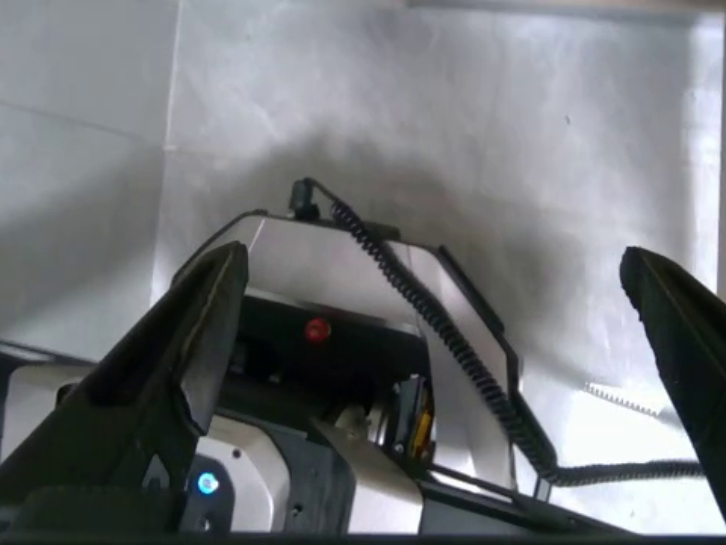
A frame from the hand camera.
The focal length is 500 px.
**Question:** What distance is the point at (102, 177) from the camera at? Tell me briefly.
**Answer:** 825 mm from the camera.

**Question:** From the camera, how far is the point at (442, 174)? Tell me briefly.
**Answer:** Roughly 757 mm.

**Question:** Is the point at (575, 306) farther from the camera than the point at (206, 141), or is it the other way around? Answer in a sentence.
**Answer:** The point at (206, 141) lies farther out.

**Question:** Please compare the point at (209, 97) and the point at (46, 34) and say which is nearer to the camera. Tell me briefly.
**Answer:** The point at (46, 34), I think.

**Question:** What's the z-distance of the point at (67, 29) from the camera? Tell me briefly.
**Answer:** Roughly 705 mm from the viewpoint.

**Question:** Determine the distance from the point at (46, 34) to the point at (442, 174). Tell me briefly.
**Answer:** Straight line: 565 mm.

